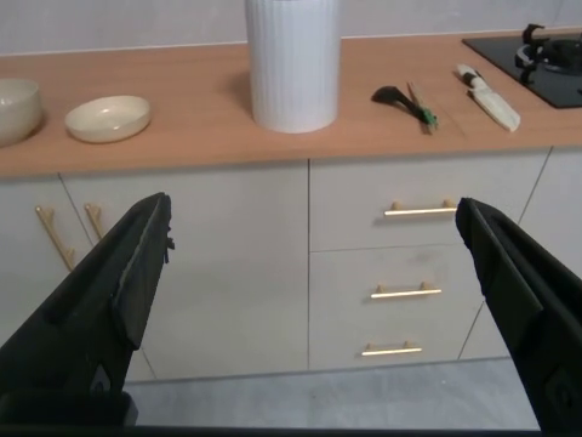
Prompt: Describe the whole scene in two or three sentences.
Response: A kitchen counter with a wood-toned top stands above pale cabinets and drawers with gold-coloured handles. On it are a bowl, a shallow dish, a white ribbed cylinder, a few utensils and part of a black cooktop. Two dark gripper fingers reach in from the left and right sides of the view.

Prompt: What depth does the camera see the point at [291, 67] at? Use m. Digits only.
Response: 0.545

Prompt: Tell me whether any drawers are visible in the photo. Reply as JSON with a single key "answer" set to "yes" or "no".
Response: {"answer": "yes"}

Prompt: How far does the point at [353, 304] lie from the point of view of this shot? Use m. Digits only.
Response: 0.838

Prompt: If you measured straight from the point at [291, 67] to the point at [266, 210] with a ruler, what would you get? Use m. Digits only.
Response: 0.226

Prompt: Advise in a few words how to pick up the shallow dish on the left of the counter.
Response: Grip its rim gently, keeping it level.

